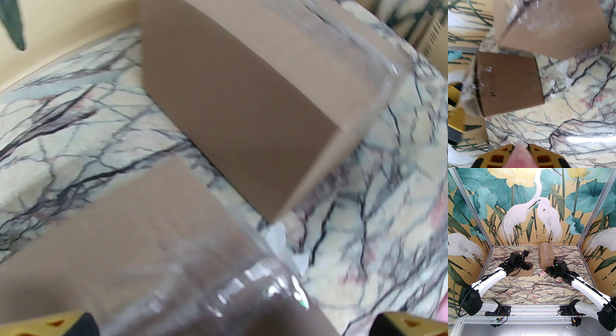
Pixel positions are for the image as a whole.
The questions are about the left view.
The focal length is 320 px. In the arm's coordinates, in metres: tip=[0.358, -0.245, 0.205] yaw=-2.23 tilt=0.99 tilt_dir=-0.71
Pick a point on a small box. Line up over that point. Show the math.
Small box: at (253, 86)
Going straight down, the gripper lands at: (202, 335)
Gap right in the image ≈ 0.028 m
Gap up in the image ≈ 0.153 m
Image right, in the arm's axes = (cos(yaw), sin(yaw)) = (cos(-2.23), sin(-2.23)) = (-0.612, -0.790)
Image up, in the arm's axes = (-sin(yaw), cos(yaw)) = (0.790, -0.612)
Move = gap right * image right + gap up * image up = 0.028 * (-0.612, -0.790) + 0.153 * (0.790, -0.612) = (0.104, -0.116) m
Goal = tip + move = (0.358, -0.245) + (0.104, -0.116) = (0.462, -0.361) m
Distance to move = sqrt(0.104^2 + (-0.116)^2) = 0.156 m
Lined up before moving (within 0.02 m)? 0.156 >= 0.02, so no
